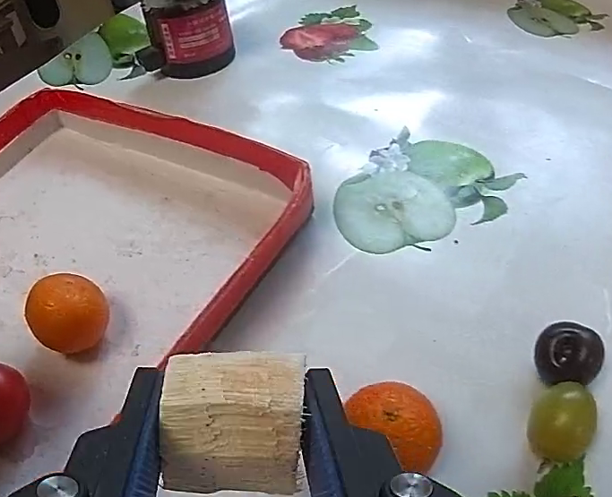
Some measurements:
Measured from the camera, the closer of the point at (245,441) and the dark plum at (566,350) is the point at (245,441).
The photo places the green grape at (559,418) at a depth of 16.5cm.
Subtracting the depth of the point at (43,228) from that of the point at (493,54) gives 8.5cm.
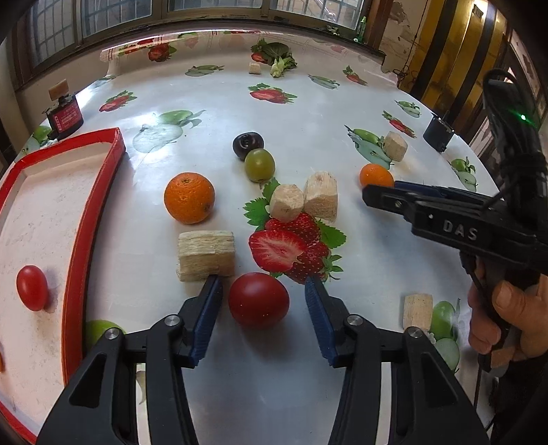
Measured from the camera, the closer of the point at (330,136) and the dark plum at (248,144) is the dark plum at (248,144).
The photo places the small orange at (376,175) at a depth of 17.6cm.
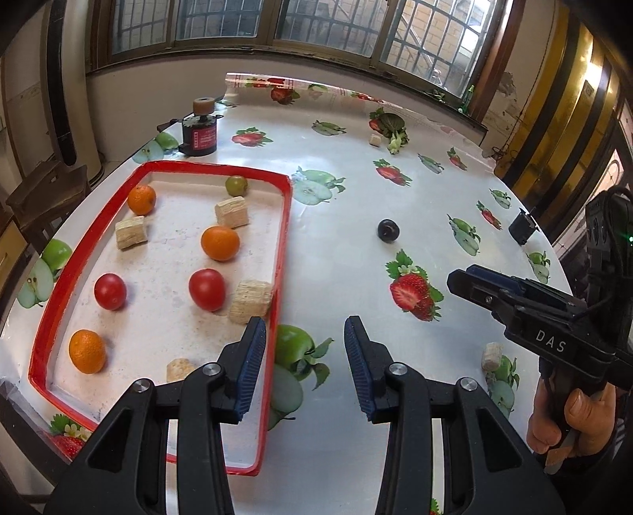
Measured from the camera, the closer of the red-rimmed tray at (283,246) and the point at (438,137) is the red-rimmed tray at (283,246).
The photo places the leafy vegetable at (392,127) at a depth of 53.8cm.
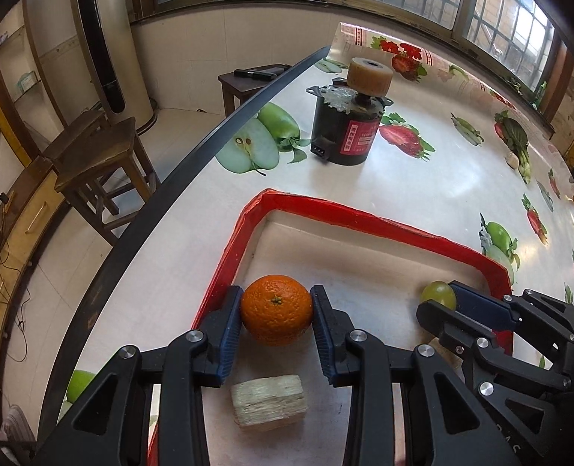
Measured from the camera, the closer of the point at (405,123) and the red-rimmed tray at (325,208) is the red-rimmed tray at (325,208).
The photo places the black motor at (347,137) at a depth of 16.8cm.
